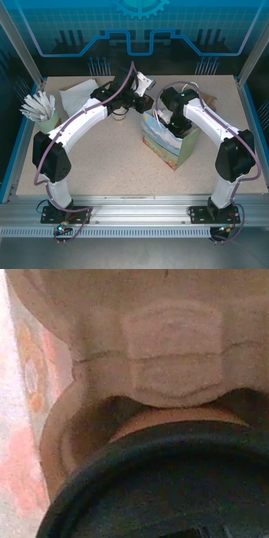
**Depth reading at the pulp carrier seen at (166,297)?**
14.9cm

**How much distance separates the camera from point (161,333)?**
14.9cm

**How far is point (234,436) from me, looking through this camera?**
10.9cm

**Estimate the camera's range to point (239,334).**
15.1cm

